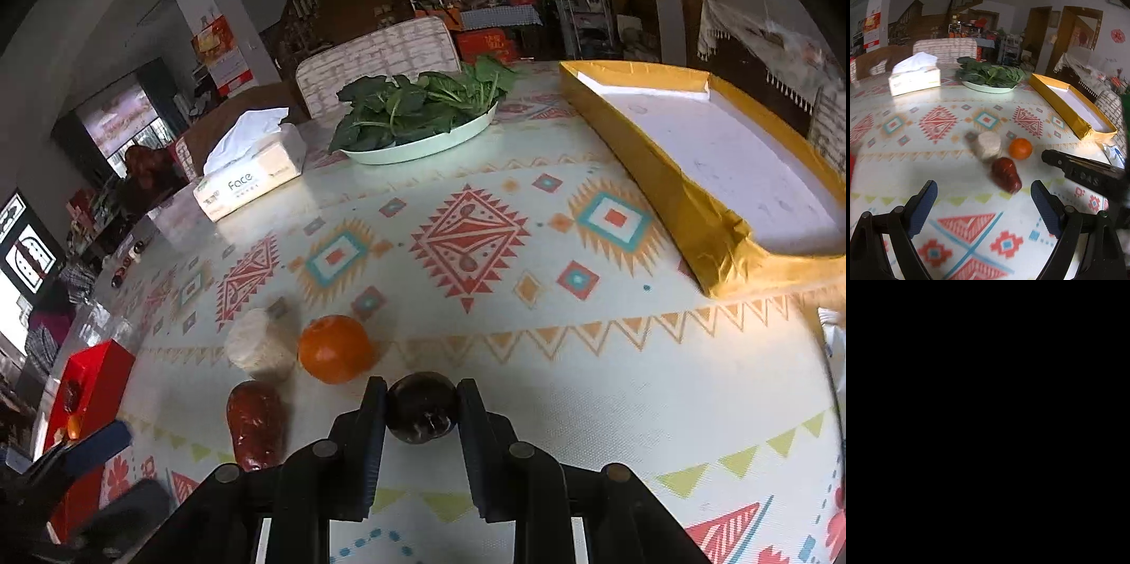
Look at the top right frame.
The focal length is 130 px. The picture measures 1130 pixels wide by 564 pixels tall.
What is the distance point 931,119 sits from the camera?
226 mm

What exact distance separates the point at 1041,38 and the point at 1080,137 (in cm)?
328.5

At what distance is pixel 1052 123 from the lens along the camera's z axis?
0.29 metres

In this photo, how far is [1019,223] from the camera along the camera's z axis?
0.422 feet

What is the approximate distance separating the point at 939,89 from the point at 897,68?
0.467 ft

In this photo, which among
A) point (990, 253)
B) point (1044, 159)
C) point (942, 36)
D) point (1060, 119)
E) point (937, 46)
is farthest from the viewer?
point (942, 36)

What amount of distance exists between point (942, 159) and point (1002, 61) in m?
3.89

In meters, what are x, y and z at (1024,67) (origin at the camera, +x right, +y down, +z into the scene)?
(0.911, -1.898, 2.996)

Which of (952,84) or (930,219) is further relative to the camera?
(952,84)

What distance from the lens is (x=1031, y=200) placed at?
0.15 meters

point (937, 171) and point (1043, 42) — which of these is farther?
point (1043, 42)

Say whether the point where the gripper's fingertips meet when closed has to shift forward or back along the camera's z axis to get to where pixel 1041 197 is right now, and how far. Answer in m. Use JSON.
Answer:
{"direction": "back", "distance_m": 0.042}

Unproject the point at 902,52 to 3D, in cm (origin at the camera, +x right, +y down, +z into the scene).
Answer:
(-52.1, -54.3, 54.0)

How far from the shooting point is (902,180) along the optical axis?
0.14m

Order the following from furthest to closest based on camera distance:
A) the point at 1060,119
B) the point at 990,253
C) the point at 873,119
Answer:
the point at 1060,119 > the point at 873,119 > the point at 990,253

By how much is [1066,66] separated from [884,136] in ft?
6.16

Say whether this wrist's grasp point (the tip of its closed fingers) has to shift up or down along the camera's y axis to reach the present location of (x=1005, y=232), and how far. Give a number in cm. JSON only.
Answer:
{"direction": "down", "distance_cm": 6.1}

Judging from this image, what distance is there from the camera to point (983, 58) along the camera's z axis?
2.88 m

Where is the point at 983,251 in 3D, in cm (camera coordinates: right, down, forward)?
(-0.6, 11.4, 10.1)

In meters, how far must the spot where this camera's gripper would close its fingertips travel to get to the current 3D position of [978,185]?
0.03

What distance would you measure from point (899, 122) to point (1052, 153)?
0.26m

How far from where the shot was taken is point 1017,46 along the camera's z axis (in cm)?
301.8

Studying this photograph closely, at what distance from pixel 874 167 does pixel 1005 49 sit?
156.99 inches

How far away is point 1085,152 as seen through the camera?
0.788 feet

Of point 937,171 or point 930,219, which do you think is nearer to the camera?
point 930,219

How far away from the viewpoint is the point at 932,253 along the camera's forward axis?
0.09 metres

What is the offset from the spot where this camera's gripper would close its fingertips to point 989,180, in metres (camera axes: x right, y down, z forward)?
(0.005, 0.012, 0.034)
